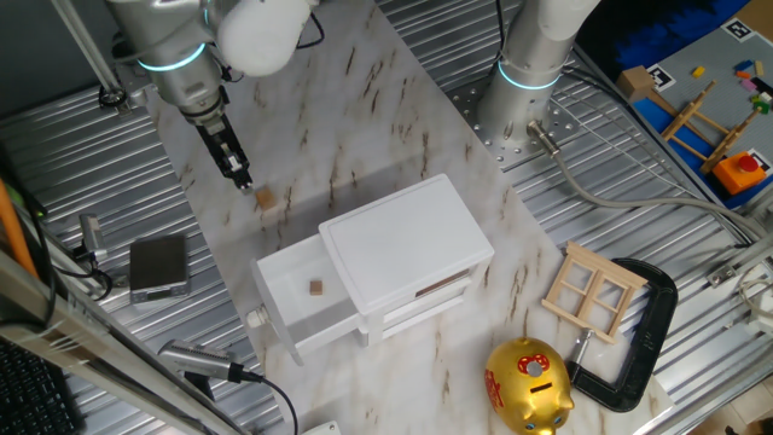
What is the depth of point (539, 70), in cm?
103.5
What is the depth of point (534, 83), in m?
1.07
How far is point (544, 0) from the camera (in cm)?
88.7
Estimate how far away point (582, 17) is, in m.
0.94
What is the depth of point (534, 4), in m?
0.92
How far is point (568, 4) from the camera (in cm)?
89.0
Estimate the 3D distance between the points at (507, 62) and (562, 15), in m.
0.16
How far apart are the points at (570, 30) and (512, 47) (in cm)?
10.9
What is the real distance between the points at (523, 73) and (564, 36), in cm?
10.5
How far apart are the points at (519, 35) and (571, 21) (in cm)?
9.5
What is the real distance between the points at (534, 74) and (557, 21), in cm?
13.5
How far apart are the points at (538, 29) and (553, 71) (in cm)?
12.0
